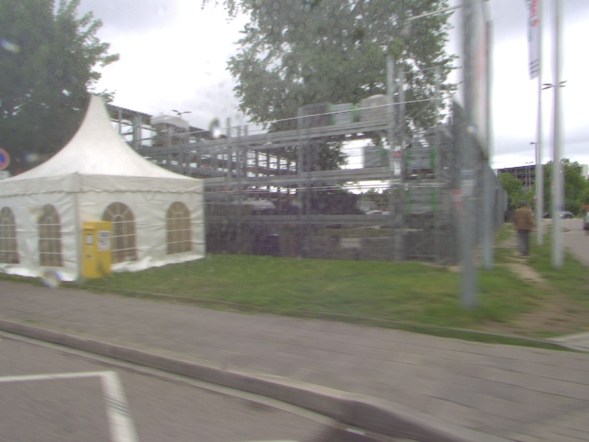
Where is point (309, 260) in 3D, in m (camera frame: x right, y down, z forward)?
(0.41, 1.02, 11.09)

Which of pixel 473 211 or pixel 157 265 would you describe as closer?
pixel 473 211

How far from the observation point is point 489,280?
8071 millimetres

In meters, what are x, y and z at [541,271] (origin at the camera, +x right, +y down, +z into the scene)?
(5.83, 1.15, 9.82)

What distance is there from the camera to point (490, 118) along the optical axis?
30.2ft

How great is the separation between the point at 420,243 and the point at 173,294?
7930 millimetres

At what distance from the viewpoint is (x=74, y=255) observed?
904 centimetres

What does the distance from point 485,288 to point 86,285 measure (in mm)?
7785

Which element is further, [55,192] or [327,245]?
[327,245]

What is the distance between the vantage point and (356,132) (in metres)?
11.7

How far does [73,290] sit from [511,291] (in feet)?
27.8

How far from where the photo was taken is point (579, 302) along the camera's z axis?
6.83 meters

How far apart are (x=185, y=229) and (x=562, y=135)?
1039 cm

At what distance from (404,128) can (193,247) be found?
725 centimetres

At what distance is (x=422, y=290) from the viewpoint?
22.8ft

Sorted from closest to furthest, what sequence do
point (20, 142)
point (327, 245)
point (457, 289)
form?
point (457, 289) → point (327, 245) → point (20, 142)

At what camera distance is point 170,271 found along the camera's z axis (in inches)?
381

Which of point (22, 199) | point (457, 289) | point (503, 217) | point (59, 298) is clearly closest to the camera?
point (457, 289)

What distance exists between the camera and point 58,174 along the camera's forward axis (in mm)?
9214

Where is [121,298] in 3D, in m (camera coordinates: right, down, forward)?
(-3.26, 1.40, 7.65)

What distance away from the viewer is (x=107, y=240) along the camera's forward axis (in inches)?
353

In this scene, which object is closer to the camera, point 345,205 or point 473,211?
point 473,211

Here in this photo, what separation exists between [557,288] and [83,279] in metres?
9.72
